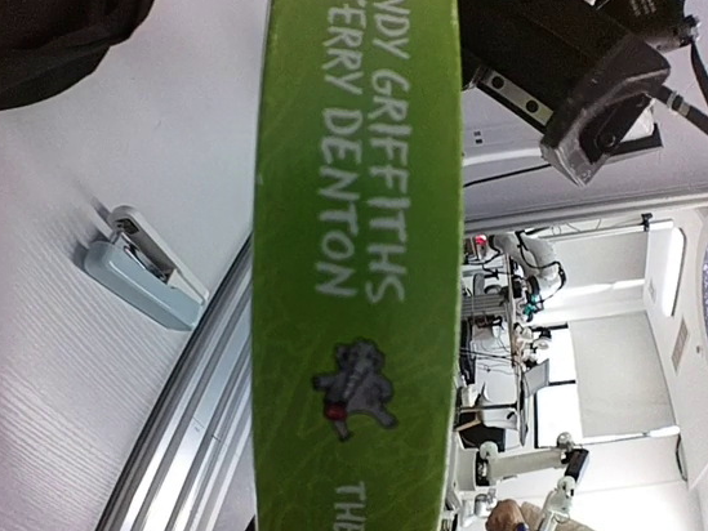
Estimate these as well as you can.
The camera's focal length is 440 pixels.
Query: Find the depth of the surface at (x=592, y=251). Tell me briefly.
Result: 185.1 in, roughly.
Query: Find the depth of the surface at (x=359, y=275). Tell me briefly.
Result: 1.8 in, roughly.
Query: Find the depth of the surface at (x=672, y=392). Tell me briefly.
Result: 153.9 in, roughly.
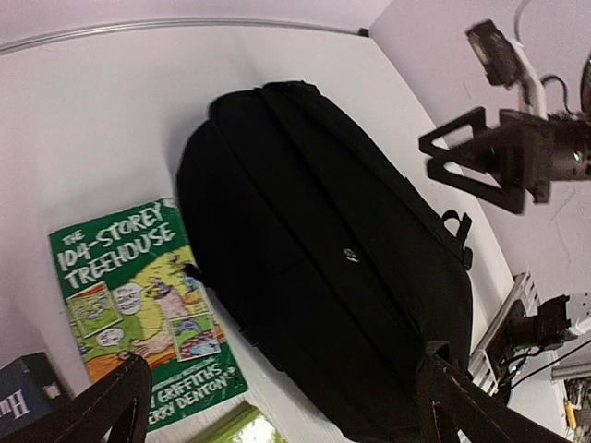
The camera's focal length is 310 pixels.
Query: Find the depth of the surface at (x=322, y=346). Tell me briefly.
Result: 9.1 in, roughly.
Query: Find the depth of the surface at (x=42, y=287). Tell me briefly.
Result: 9.0 in, roughly.
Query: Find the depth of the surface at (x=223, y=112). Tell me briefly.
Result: 10.8 in, roughly.
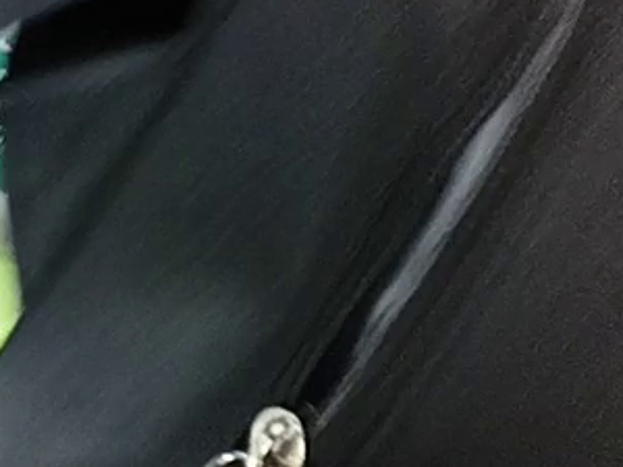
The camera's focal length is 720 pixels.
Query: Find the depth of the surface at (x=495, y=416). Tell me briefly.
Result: 4.0 in, roughly.
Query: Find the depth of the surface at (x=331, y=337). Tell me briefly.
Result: 4.4 in, roughly.
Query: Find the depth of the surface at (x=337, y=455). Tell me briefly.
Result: 4.3 in, roughly.
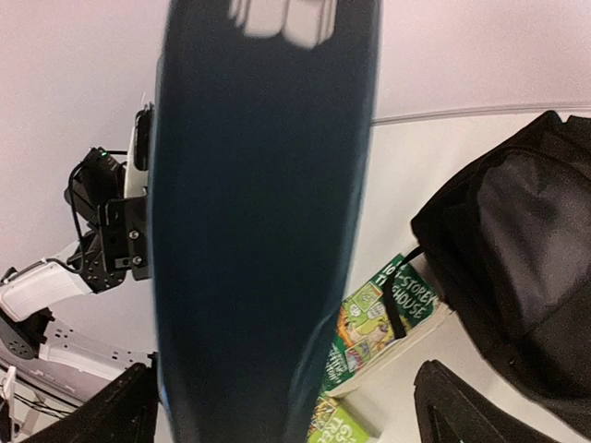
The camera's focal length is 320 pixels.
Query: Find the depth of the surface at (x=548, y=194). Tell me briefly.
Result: 9.7 in, roughly.
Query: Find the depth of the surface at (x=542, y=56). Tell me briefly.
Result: 14.6 in, roughly.
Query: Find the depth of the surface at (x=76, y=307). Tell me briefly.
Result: 22.9 in, roughly.
